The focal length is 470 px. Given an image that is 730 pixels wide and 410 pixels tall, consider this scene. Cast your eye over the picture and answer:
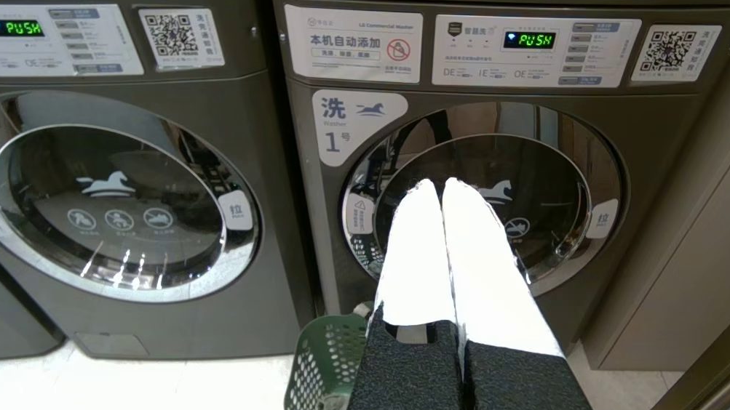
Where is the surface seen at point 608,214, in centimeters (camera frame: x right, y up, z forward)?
(48.2, -1.7, 90.2)

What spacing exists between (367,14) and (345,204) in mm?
371

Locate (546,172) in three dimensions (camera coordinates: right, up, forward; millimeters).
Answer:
(334, 60, 850)

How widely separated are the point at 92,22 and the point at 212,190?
0.34 meters

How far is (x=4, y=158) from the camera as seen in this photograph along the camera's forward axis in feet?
2.93

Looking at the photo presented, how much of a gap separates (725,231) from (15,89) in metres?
1.30

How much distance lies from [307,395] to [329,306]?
0.22m

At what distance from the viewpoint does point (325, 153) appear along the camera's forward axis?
83.9cm

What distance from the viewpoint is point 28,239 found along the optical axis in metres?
1.03

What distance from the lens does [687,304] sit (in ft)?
3.51

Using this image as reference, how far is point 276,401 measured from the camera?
1282mm

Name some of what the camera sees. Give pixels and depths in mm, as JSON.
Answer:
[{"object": "basket", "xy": [327, 380], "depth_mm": 1222}]

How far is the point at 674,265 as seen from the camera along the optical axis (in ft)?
3.20

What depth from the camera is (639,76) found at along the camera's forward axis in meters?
0.69

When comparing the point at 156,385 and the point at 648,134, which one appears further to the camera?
the point at 156,385

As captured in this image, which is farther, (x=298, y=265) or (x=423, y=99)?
(x=298, y=265)

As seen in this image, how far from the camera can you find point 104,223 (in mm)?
1006

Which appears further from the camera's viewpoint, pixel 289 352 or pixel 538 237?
pixel 289 352
